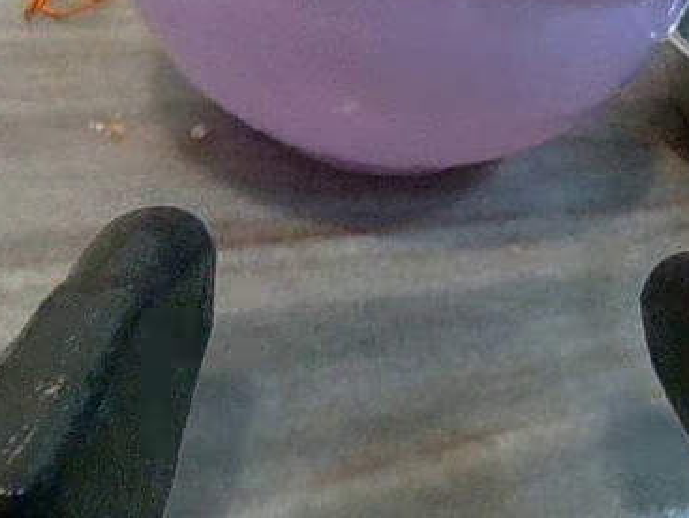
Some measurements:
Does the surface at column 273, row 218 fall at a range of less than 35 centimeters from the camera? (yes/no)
Yes.

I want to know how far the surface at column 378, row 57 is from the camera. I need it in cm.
Roughly 13.1 centimeters.

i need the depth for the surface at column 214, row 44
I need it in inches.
Roughly 5.8 inches.

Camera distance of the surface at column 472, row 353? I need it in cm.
Roughly 14.0 centimeters.

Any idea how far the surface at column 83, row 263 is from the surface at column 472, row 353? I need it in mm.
Roughly 77 millimeters.

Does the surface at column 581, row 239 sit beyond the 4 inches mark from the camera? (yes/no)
Yes.

